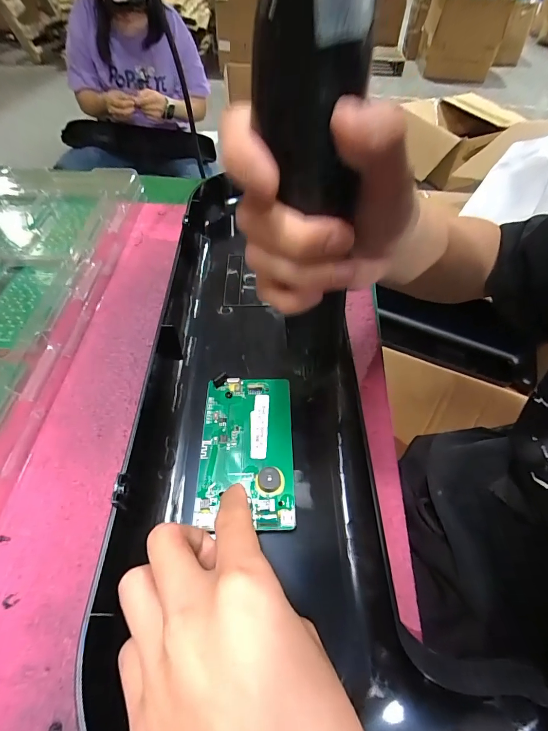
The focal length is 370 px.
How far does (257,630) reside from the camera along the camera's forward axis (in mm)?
127

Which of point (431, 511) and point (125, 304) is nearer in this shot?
point (125, 304)

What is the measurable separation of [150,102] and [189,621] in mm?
1421

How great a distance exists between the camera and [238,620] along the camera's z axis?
0.13 m

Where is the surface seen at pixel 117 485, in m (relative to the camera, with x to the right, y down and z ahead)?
(-0.078, 0.060, 0.183)

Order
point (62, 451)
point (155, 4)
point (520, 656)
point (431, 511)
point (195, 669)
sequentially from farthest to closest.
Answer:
point (155, 4), point (431, 511), point (520, 656), point (62, 451), point (195, 669)

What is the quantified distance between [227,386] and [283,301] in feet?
0.36

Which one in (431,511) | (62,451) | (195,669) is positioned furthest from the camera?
(431,511)

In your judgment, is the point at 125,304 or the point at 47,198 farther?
the point at 47,198

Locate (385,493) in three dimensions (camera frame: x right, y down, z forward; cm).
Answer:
(7.2, 8.2, 23.8)

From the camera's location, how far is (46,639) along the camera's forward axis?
187 millimetres

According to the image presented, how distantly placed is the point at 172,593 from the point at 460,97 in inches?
107.66

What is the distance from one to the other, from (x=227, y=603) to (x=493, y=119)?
8.836ft

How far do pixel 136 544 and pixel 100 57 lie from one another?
1.59m

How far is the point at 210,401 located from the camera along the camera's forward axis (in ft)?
0.88

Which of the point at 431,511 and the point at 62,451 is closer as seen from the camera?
the point at 62,451

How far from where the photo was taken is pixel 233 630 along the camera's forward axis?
0.413 feet

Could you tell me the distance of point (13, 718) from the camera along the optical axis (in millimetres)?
169

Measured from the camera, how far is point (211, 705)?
0.385ft

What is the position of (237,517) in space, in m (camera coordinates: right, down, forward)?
(-0.017, 0.072, 0.174)

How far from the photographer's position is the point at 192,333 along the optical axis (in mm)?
312

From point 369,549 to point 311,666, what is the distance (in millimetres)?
101

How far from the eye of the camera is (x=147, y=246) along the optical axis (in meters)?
0.39
